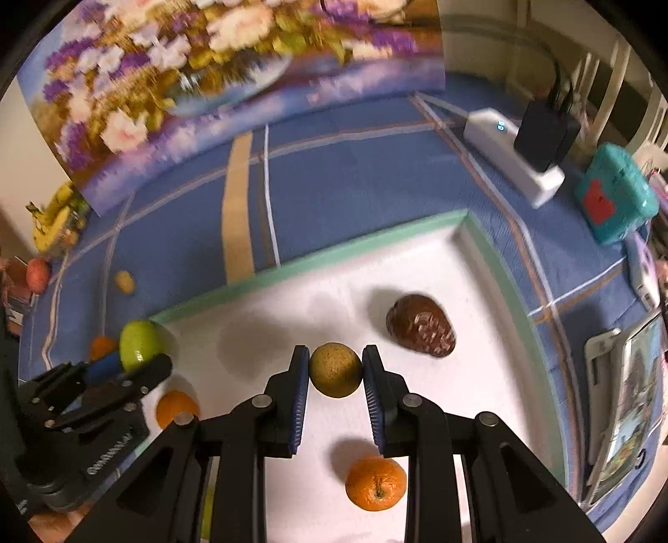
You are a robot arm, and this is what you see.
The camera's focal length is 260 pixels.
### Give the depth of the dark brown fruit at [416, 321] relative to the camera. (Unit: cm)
13.1 cm.

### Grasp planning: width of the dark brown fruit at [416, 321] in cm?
3.0 cm.

